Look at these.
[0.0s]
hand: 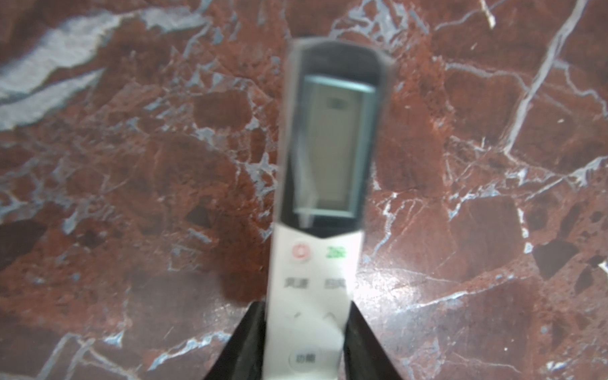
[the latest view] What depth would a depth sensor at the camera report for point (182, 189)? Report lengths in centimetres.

8.7

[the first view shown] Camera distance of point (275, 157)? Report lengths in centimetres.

9.0

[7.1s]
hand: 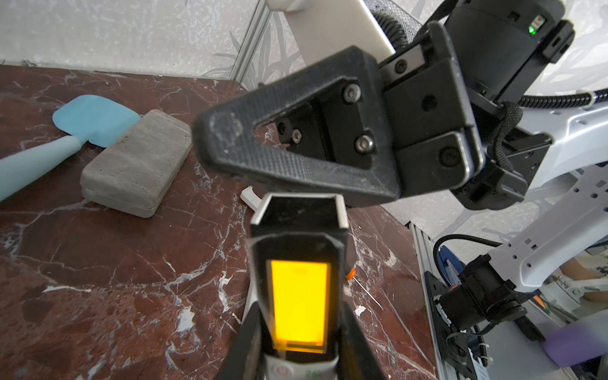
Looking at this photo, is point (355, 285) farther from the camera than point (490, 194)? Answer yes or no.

yes

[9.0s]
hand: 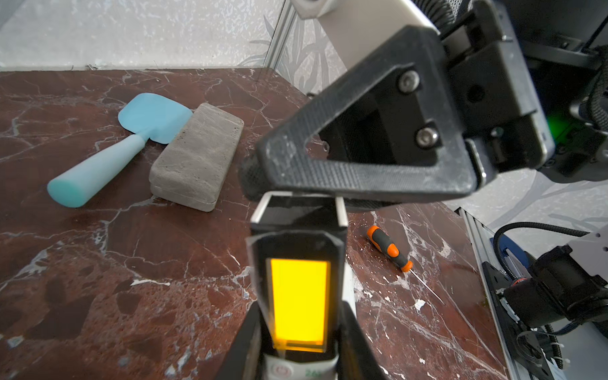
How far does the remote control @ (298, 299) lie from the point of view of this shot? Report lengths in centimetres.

7.2

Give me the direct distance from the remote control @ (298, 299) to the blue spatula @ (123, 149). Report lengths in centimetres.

25.5

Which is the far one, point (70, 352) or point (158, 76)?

point (158, 76)

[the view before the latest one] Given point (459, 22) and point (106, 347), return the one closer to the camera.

point (459, 22)

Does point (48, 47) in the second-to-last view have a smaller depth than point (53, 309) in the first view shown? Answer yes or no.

no

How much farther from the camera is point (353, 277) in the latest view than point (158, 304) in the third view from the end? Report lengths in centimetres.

20.3

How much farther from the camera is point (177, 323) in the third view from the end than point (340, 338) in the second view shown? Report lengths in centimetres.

2.6

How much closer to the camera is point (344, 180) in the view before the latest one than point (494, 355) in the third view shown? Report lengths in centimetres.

24.5

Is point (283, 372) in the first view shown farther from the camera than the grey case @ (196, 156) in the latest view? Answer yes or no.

no

